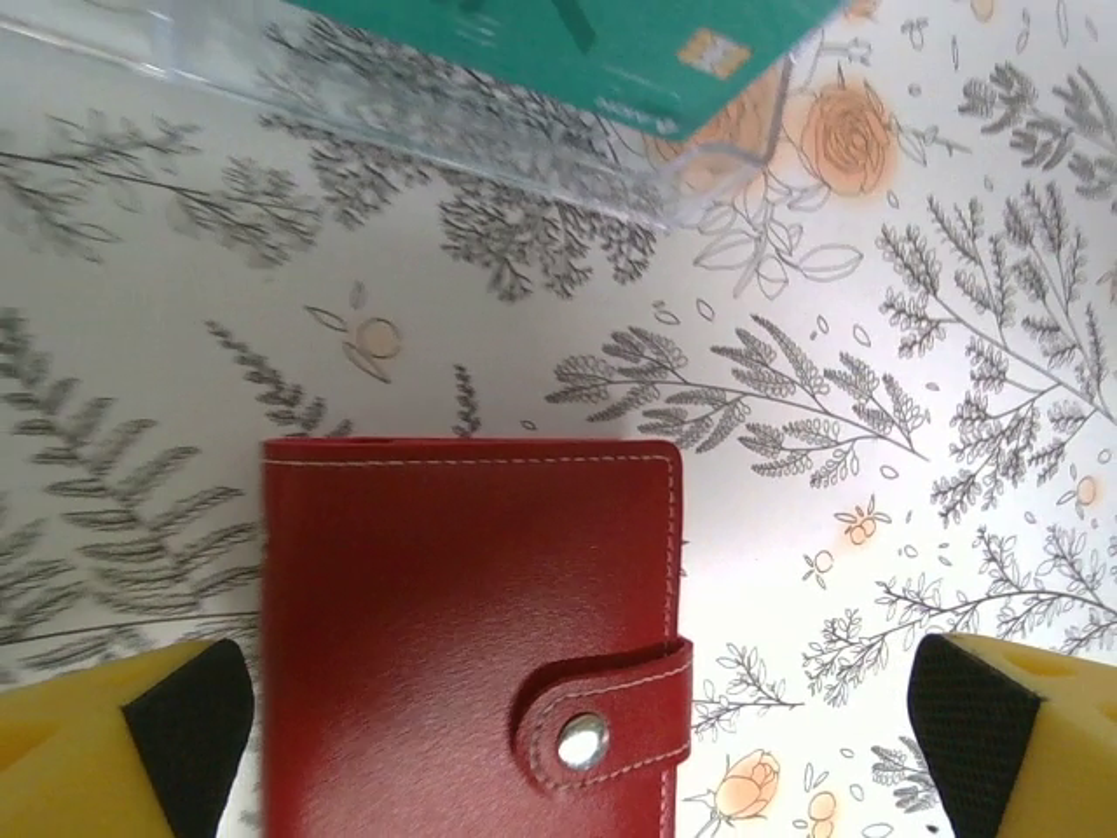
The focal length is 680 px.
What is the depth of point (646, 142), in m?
0.145
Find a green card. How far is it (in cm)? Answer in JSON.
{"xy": [576, 44], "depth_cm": 11.9}
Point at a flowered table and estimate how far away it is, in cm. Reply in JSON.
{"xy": [908, 402], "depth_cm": 18.0}
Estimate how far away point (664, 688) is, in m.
0.129
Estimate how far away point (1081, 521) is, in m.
0.212
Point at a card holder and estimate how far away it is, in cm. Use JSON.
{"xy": [463, 611], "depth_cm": 11.3}
